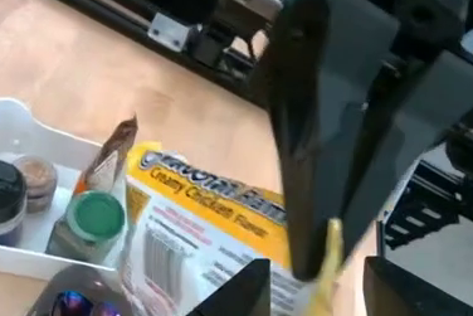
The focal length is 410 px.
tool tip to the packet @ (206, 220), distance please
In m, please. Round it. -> 0.05 m from the fingertips.
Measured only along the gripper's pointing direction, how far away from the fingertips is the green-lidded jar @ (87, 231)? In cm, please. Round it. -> About 19 cm, forward only.
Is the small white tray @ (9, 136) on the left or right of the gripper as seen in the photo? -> Left, I think.
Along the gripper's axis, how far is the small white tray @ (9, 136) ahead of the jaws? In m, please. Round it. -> Looks like 0.30 m.
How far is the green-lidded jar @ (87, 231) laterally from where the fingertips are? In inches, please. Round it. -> For the green-lidded jar @ (87, 231): 6 in to the left.
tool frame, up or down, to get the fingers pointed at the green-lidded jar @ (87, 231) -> In the gripper's frame, pointing straight at the green-lidded jar @ (87, 231) requires the gripper to move down.
